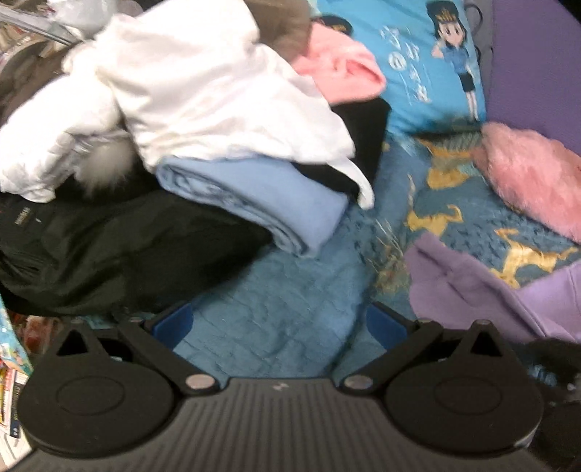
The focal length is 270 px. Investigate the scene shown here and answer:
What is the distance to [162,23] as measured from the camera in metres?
0.206

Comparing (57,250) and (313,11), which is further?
(313,11)

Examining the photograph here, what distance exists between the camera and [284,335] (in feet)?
0.860

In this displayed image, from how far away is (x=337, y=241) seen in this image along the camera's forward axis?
0.317 metres

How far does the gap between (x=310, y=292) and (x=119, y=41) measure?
35.3 centimetres

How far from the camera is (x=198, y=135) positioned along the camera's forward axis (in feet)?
0.813

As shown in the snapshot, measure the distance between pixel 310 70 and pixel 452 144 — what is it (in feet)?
1.051

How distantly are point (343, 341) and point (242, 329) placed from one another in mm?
110

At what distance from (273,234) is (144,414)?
25.0 centimetres

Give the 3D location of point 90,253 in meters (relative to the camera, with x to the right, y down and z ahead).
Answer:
(-0.206, 0.020, 0.240)

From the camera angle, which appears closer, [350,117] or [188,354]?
[188,354]

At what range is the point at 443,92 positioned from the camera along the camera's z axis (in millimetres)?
362

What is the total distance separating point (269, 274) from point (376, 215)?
6.41 inches

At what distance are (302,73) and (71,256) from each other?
36.8cm

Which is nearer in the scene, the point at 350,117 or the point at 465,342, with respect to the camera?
the point at 465,342

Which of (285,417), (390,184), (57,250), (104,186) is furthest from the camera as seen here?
(390,184)

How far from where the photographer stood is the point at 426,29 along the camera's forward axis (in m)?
0.309

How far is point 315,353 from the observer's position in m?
0.255

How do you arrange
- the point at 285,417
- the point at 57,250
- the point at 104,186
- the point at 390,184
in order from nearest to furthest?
1. the point at 285,417
2. the point at 57,250
3. the point at 104,186
4. the point at 390,184

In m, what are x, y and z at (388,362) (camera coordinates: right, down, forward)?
(0.032, 0.037, 0.066)

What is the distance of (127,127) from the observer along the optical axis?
0.919 feet

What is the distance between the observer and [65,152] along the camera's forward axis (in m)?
0.231

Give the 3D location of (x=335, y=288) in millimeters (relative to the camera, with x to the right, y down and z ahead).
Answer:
(64, 59, 289)
